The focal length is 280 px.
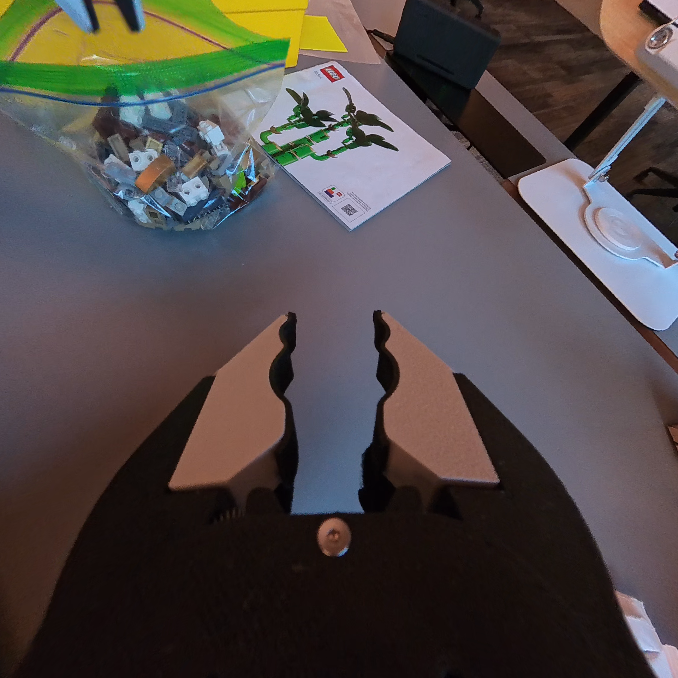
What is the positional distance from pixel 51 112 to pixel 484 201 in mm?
353

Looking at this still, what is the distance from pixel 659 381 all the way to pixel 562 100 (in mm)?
2955

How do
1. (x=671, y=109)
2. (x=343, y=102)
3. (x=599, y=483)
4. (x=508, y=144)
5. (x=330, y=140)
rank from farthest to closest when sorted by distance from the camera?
(x=671, y=109) > (x=508, y=144) > (x=343, y=102) > (x=330, y=140) > (x=599, y=483)

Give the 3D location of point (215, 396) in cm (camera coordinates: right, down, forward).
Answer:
(-3.7, 1.7, 8.5)

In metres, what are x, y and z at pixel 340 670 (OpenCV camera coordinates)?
(0.000, 0.043, 0.037)

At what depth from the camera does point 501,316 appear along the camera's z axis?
25.8cm

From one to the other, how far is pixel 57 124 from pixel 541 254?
393 mm

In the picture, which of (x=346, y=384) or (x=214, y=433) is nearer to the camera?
(x=214, y=433)

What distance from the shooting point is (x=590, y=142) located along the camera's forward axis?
195.9 cm

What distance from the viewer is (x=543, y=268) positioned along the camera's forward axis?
296 mm

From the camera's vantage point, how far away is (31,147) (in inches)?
8.54

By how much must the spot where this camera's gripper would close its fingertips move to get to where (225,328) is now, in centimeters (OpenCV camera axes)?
(-7.8, 0.6, 4.4)

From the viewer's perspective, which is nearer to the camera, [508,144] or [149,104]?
[149,104]

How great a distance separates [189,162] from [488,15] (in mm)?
3758

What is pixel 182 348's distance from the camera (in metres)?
0.186

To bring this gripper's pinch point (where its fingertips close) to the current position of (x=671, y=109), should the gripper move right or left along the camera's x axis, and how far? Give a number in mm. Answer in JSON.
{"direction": "right", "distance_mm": 2983}

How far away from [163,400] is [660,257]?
0.531m

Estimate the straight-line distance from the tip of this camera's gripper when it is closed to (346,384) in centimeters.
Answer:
6.7

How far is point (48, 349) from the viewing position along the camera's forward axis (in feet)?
0.554

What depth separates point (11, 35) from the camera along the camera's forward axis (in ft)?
0.396

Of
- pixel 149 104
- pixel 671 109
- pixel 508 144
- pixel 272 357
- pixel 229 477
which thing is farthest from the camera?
pixel 671 109

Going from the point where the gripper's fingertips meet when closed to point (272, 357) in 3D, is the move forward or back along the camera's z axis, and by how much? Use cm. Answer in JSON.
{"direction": "back", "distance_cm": 5.2}

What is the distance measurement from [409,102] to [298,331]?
351 mm

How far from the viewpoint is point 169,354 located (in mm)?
183

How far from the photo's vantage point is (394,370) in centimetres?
9.6

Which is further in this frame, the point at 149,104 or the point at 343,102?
the point at 343,102

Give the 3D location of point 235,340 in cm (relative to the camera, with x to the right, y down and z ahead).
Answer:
(-7.2, 0.1, 19.6)
